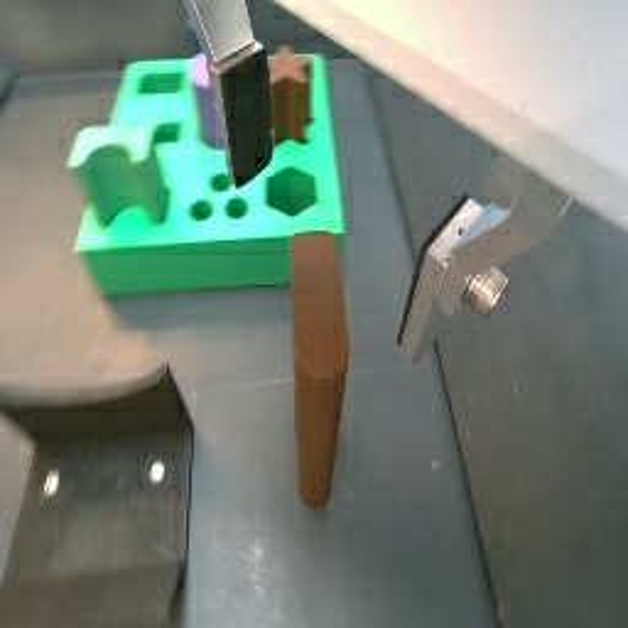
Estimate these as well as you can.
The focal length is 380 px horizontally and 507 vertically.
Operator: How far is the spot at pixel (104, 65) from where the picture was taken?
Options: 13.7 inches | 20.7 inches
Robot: 20.7 inches
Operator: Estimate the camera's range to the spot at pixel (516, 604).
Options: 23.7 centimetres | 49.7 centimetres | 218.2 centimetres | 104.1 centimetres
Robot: 23.7 centimetres
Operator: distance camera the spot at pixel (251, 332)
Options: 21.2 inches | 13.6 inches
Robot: 13.6 inches
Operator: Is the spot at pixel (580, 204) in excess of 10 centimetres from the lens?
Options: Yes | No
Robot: Yes
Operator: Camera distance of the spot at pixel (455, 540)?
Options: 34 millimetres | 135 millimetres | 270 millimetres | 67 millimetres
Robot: 270 millimetres
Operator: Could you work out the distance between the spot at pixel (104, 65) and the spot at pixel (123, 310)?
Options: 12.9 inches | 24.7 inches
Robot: 12.9 inches
